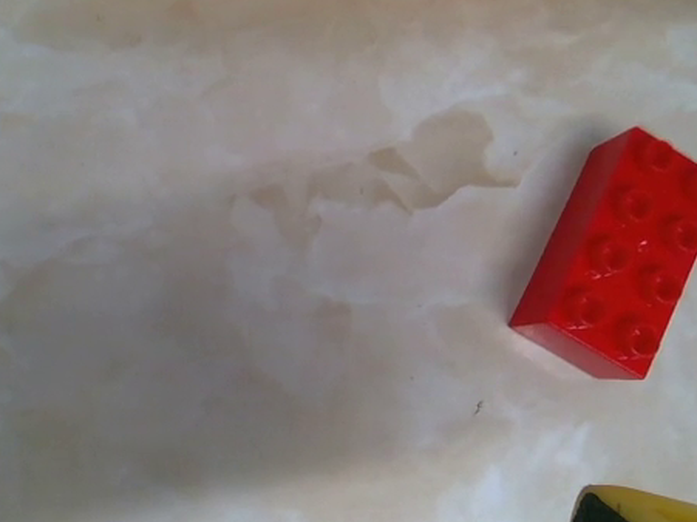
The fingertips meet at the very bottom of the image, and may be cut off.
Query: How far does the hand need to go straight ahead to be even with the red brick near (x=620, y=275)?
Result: 3.0 inches
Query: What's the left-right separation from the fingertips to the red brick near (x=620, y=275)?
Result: right: 3.7 inches
